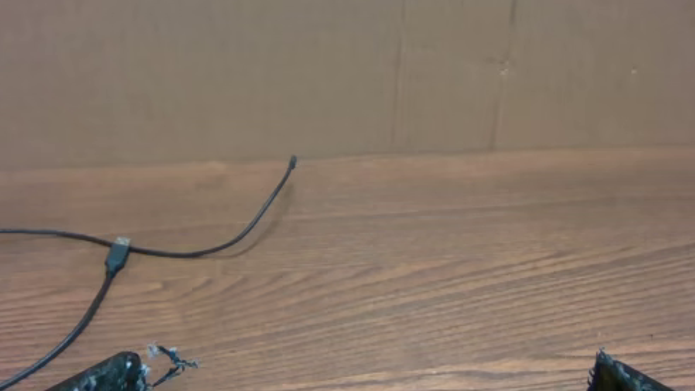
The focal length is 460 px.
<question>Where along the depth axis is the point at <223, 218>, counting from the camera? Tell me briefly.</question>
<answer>Measured from the camera, the point at <223, 218> is 48.4 centimetres away.</answer>
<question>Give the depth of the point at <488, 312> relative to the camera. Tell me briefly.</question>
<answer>From the lens, the point at <488, 312> is about 35.4 centimetres away.</answer>
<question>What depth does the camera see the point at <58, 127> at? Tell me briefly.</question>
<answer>The range from the camera to the point at <58, 127> is 57.6 centimetres.</answer>
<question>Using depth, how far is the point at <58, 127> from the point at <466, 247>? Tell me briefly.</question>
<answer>Straight-line distance, the point at <58, 127> to the point at <466, 247>: 50.1 centimetres.</answer>
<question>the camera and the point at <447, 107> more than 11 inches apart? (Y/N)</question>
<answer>Y</answer>
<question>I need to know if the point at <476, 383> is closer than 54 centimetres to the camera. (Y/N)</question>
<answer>Y</answer>
